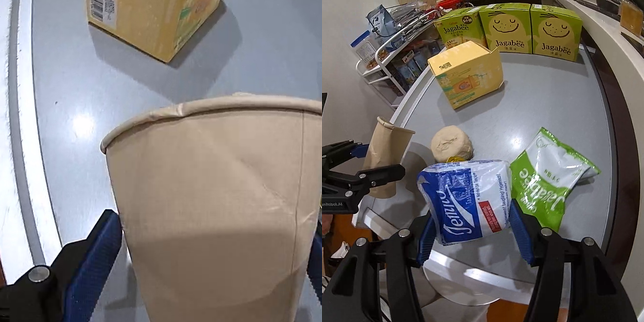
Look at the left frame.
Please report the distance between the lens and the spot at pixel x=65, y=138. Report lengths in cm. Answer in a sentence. From the viewpoint of this photo, the spot at pixel x=65, y=138 is 17.3 cm away.
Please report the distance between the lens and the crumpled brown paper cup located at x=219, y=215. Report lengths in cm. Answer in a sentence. From the viewpoint of this photo, the crumpled brown paper cup located at x=219, y=215 is 7.8 cm away.
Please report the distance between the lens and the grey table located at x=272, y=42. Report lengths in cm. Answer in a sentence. From the viewpoint of this photo, the grey table located at x=272, y=42 is 22.3 cm away.
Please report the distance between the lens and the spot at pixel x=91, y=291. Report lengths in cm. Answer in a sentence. From the viewpoint of this photo, the spot at pixel x=91, y=291 is 8.5 cm away.
